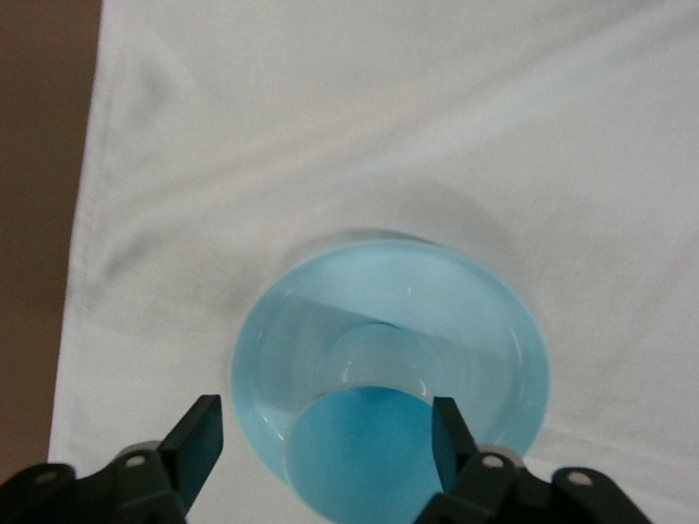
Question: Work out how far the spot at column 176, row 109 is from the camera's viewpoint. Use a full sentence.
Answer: From the lens, the spot at column 176, row 109 is about 22.0 cm away.

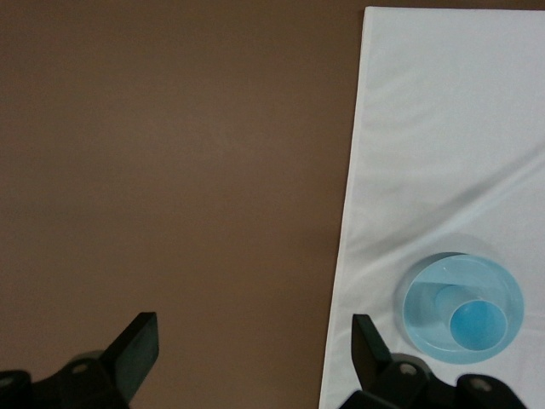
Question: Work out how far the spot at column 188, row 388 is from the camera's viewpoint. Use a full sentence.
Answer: From the lens, the spot at column 188, row 388 is about 60.5 cm away.

